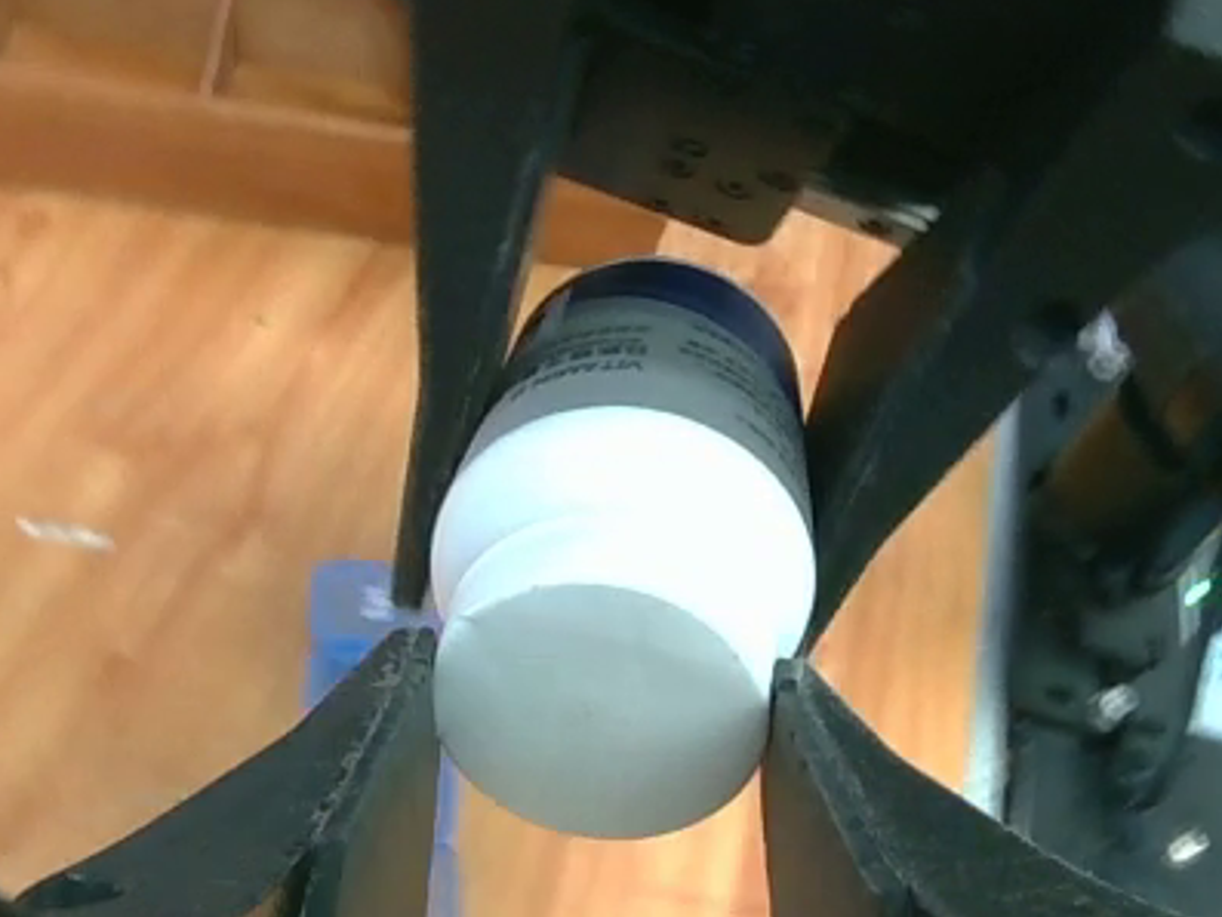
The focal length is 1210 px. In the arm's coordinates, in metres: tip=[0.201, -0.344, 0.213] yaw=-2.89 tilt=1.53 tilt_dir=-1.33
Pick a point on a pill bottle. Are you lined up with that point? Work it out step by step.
Pill bottle: pixel (623, 527)
Where the gripper would land if lowered straight down: (619, 671)
Gap right in the picture ≈ -0.005 m
Gap up in the picture ≈ 0.005 m
Picture right, in the arm's axes = (cos(yaw), sin(yaw)) = (cos(-2.89), sin(-2.89)) = (-0.969, -0.249)
Picture up, in the arm's axes = (-sin(yaw), cos(yaw)) = (0.249, -0.969)
Move = gap right × picture right + gap up × picture up = -0.005 × (-0.969, -0.249) + 0.005 × (0.249, -0.969) = (0.006, -0.004) m
Target = tip + move = (0.201, -0.344) + (0.006, -0.004) = (0.207, -0.348) m
Length of the move = √(0.006² + (-0.004)²) = 0.007 m
Lined up (within 0.02 m)? 0.007 < 0.02, so yes
